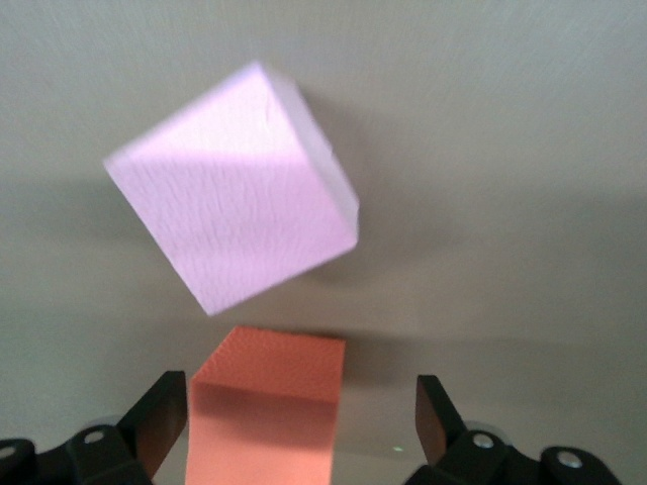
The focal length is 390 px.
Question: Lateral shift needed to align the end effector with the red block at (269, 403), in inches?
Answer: left: 0.4

